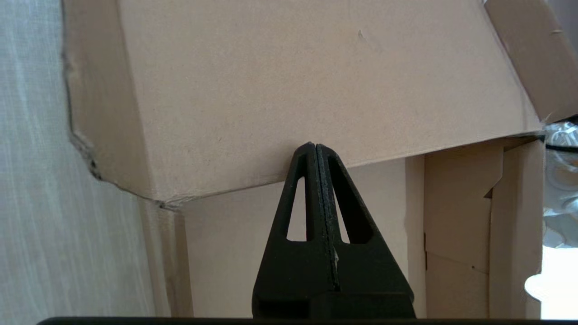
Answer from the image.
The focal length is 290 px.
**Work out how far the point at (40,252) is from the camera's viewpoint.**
Around 195 mm.

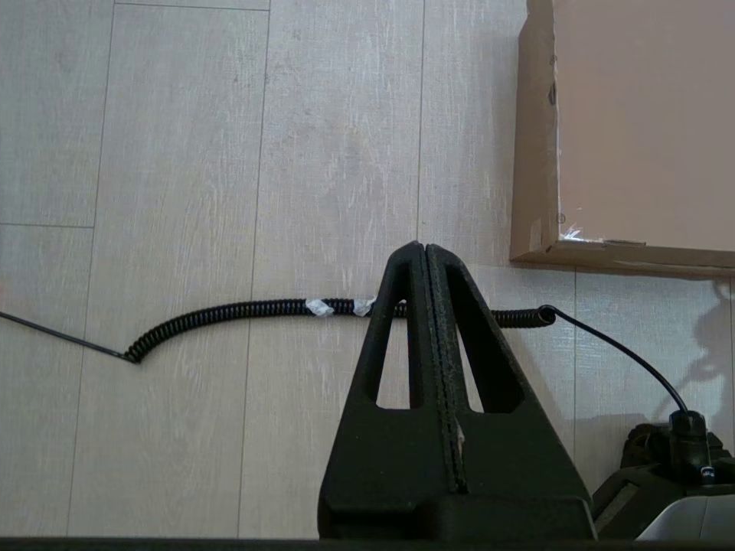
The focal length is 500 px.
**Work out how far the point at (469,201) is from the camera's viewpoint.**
Around 624 mm.

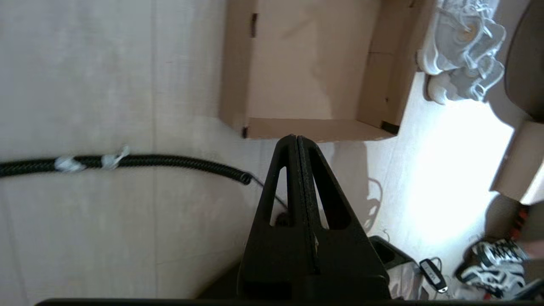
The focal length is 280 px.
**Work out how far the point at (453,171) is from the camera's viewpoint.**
Around 933 mm.

